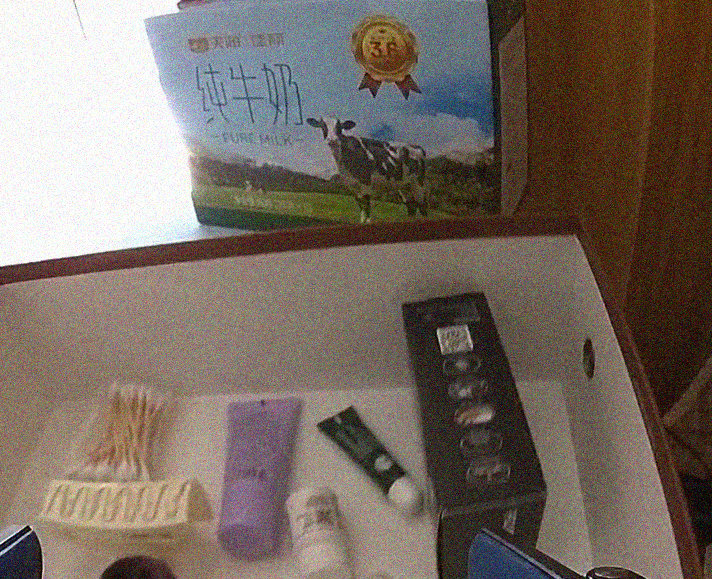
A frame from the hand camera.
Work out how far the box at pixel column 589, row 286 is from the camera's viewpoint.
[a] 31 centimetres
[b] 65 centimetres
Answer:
[a]
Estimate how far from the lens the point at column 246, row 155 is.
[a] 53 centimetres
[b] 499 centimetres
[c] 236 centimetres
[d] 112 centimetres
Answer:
[a]
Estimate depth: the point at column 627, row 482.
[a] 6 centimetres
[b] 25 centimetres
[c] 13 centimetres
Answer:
[b]
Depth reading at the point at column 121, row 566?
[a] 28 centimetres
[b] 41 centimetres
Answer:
[a]
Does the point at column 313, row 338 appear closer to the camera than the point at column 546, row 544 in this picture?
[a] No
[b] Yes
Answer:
[a]
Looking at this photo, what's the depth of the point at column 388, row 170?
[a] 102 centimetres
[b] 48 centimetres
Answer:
[b]
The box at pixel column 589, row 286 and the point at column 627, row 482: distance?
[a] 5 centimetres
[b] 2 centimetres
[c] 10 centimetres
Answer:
[c]
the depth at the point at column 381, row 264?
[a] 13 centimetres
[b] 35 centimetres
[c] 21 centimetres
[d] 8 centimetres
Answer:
[b]
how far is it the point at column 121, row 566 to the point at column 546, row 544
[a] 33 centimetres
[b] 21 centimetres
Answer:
[b]
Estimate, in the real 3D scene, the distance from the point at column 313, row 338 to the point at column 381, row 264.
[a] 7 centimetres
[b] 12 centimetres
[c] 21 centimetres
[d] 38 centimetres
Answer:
[a]
